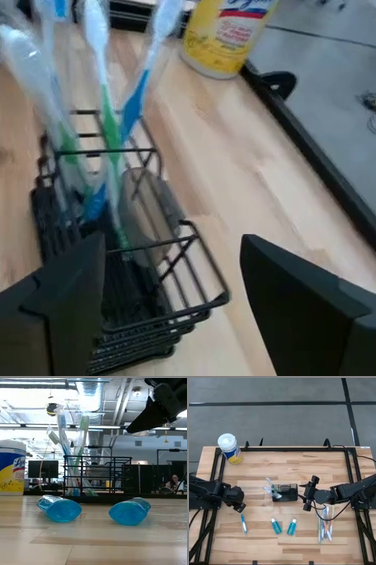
Q1. What's the range from the camera to the toothbrushes at [101, 63]?
A: 0.429 m
B: 0.058 m
C: 0.221 m
D: 0.113 m
A1. C

Q2. How far forward, along the gripper's axis, is the basket at [120, 271] from the tips of the jaws?
A: 0.140 m
B: 0.089 m
A2. A

Q3. Horizontal and vertical move so the jaws point at the basket at [120, 271]?
A: 0.028 m to the right / 0.105 m up
B: 0.028 m to the right / 0.105 m down
C: 0.028 m to the left / 0.105 m up
D: 0.028 m to the left / 0.105 m down
A3. D

Q4. am i left of the toothbrushes at [101, 63]
A: Yes
B: No
A4. B

